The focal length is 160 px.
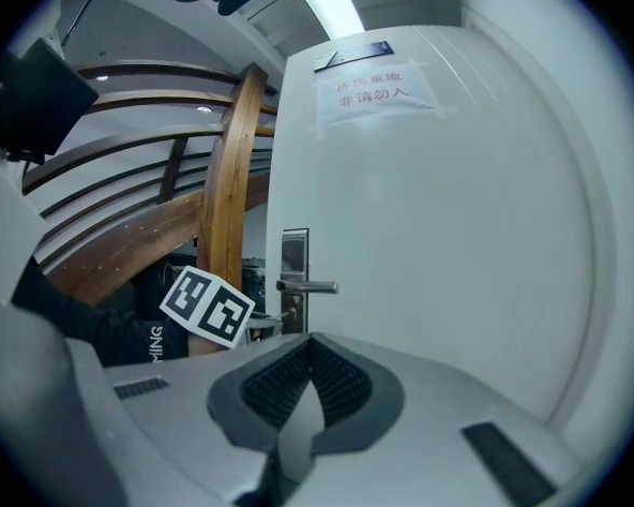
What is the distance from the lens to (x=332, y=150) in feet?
1.139

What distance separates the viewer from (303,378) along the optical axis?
0.095 metres

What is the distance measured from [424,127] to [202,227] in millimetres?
806

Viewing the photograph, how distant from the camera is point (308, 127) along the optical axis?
14.85 inches

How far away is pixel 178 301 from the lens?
14.2cm

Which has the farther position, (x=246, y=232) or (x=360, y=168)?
(x=246, y=232)

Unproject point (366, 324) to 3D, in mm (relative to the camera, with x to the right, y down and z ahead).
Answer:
(99, 140, 301)

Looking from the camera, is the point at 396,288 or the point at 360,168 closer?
the point at 396,288

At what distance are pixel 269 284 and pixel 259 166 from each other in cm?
283.1

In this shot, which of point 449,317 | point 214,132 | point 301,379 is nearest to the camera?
point 301,379

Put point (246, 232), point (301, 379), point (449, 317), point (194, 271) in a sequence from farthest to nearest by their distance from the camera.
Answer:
1. point (246, 232)
2. point (449, 317)
3. point (194, 271)
4. point (301, 379)

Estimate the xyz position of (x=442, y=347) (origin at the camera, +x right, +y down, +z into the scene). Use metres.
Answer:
(0.238, 0.178, 0.237)

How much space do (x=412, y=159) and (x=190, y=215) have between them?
2.646ft

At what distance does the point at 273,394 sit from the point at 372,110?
512 millimetres

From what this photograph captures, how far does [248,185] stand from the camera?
0.865 metres

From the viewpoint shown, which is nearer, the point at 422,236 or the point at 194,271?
the point at 194,271

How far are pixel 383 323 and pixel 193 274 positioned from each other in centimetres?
32.2

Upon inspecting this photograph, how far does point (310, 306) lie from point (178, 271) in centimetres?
97.6

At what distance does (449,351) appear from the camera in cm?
23.1

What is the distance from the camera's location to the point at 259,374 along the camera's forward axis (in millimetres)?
62

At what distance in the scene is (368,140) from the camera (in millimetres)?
313

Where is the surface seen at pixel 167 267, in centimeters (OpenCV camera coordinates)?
(-91.0, 8.9, 77.1)

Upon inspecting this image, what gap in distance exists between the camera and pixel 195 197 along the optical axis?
0.596m
